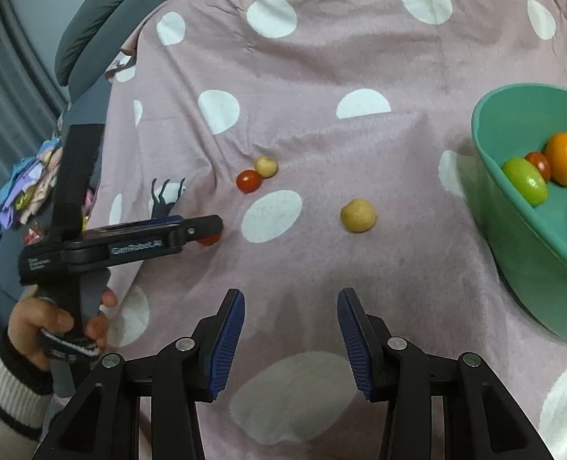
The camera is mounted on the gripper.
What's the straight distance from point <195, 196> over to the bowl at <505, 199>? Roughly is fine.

approx 30 centimeters

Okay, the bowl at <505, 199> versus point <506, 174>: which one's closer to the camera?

The bowl at <505, 199> is in front.

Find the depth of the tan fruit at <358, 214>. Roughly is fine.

Around 19 centimeters.

